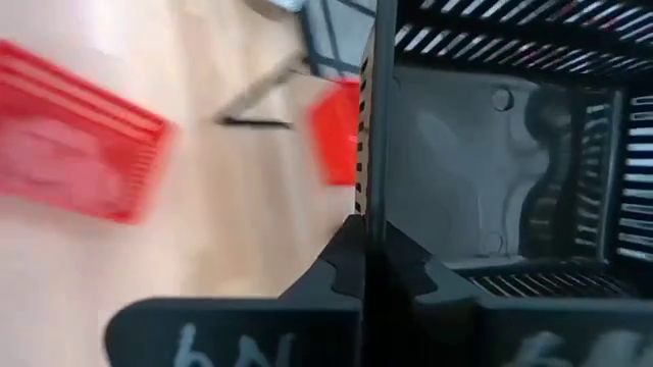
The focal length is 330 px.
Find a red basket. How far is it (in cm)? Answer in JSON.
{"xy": [85, 143], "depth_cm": 33.7}
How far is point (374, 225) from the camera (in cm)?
8.8
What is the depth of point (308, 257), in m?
0.53
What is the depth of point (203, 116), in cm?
44.9
